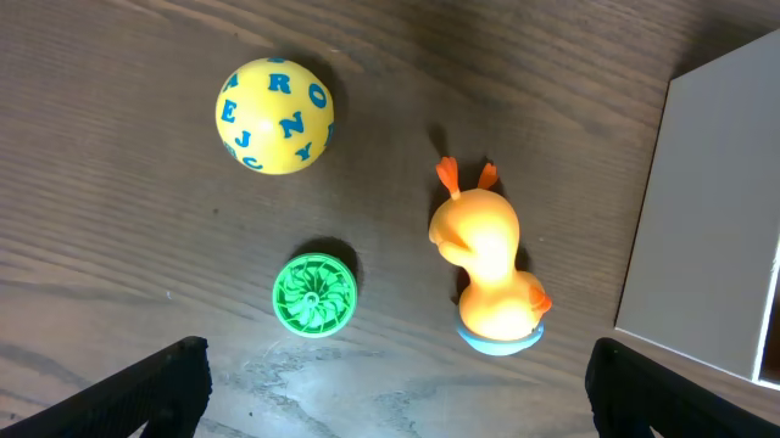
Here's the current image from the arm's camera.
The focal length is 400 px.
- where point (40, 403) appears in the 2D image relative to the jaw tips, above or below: below
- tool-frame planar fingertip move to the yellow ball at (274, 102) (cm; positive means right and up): -6.0, +3.7
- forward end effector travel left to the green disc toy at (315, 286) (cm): 12.7
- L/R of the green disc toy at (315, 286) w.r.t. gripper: left
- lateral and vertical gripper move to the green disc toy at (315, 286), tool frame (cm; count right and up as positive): -4.6, -7.0
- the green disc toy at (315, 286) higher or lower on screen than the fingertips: higher
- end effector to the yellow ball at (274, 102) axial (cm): 13.7
